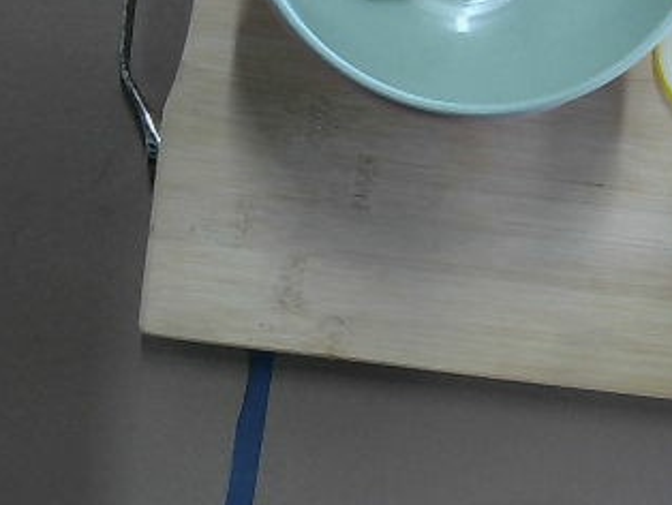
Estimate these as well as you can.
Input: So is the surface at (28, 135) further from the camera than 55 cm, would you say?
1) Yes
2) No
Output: 2
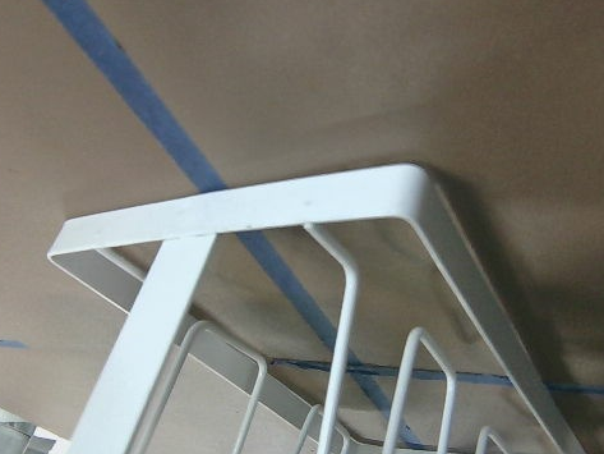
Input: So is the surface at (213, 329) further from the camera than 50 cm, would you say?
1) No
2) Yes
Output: 1
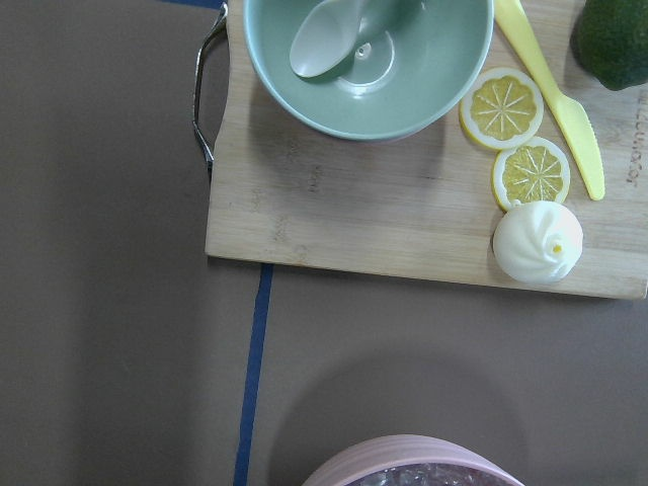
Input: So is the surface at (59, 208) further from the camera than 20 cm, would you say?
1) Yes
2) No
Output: 1
